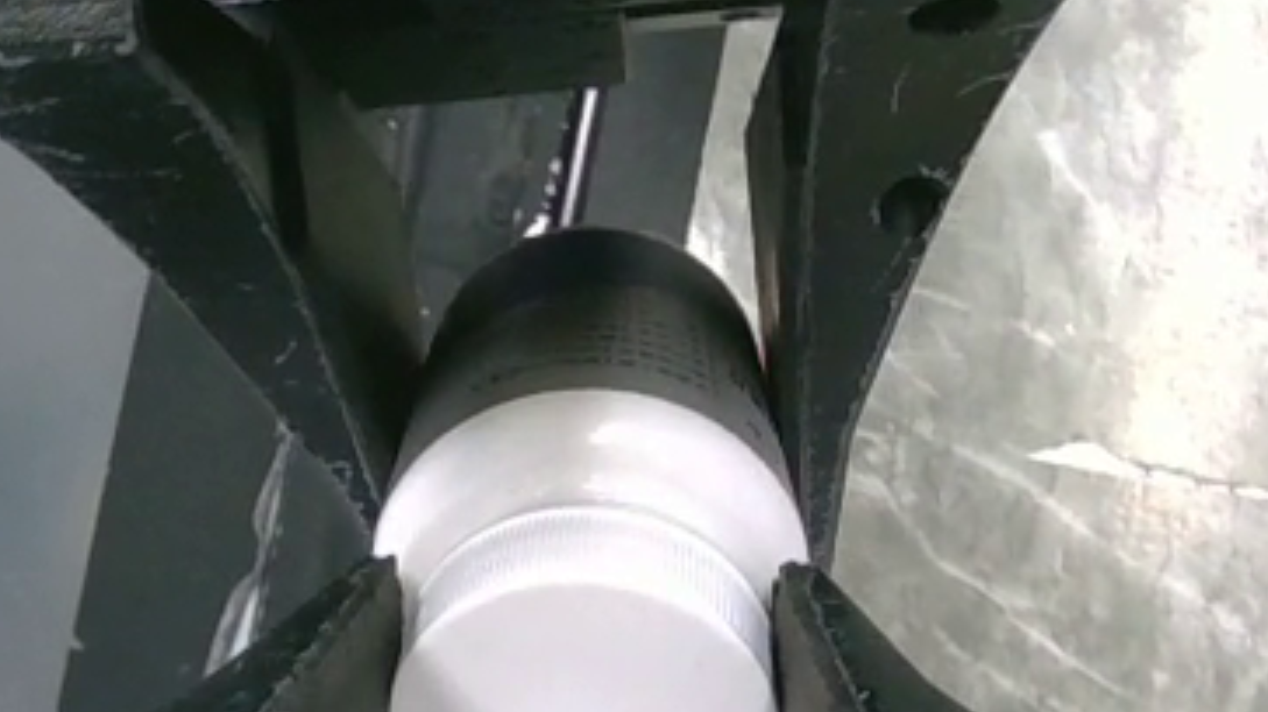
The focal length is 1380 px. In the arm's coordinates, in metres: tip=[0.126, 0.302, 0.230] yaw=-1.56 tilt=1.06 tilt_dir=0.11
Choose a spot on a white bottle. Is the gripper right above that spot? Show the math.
White bottle: pixel (592, 528)
Spot straight below the gripper: (588, 595)
Error right in the picture ≈ 0.004 m
Error up in the picture ≈ 0.006 m
Picture right, in the arm's axes = (cos(yaw), sin(yaw)) = (cos(-1.56), sin(-1.56)) = (0.011, -1.000)
Picture up, in the arm's axes = (-sin(yaw), cos(yaw)) = (1.000, 0.011)
Move = error right · picture right + error up · picture up = 0.004 · (0.011, -1.000) + 0.006 · (1.000, 0.011) = (0.006, -0.004) m
Goal = tip + move = (0.126, 0.302) + (0.006, -0.004) = (0.132, 0.298) m
Length of the move = √(0.006² + (-0.004)²) = 0.007 m
Lined up (within 0.02 m)? 0.007 < 0.02, so yes
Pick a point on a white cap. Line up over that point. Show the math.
White cap: pixel (585, 685)
Spot straight below the gripper: (588, 595)
Error right in the picture ≈ 0.003 m
Error up in the picture ≈ -0.009 m
Picture right, in the arm's axes = (cos(yaw), sin(yaw)) = (cos(-1.56), sin(-1.56)) = (0.011, -1.000)
Picture up, in the arm's axes = (-sin(yaw), cos(yaw)) = (1.000, 0.011)
Move = error right · picture right + error up · picture up = 0.003 · (0.011, -1.000) + (-0.009) · (1.000, 0.011) = (-0.009, -0.003) m
Goal = tip + move = (0.126, 0.302) + (-0.009, -0.003) = (0.117, 0.299) m
Length of the move = √((-0.009)² + (-0.003)²) = 0.009 m
Lined up before moving (within 0.02 m)? 0.009 < 0.02, so yes
